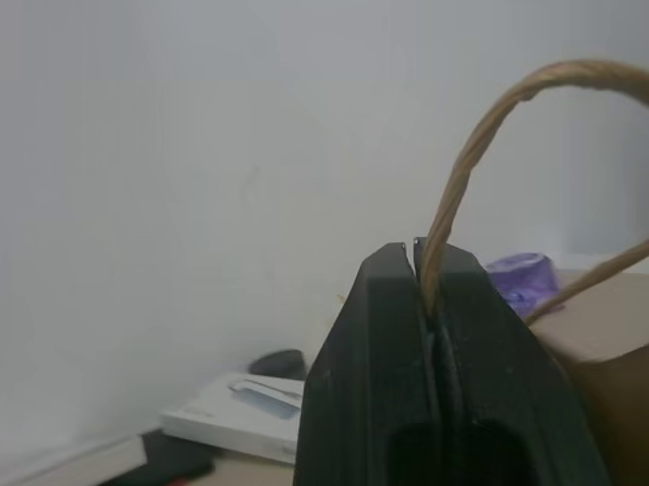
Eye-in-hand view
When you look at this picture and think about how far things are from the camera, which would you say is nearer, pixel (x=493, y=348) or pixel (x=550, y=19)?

pixel (x=493, y=348)

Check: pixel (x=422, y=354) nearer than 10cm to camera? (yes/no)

yes

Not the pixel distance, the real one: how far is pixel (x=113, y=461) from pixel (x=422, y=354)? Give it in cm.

47.0cm

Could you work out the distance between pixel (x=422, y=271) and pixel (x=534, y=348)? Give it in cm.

1.9cm

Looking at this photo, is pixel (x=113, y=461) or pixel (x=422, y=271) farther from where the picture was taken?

pixel (x=113, y=461)

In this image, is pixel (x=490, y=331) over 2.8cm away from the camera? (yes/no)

yes

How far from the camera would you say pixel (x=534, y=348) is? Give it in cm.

6.2cm

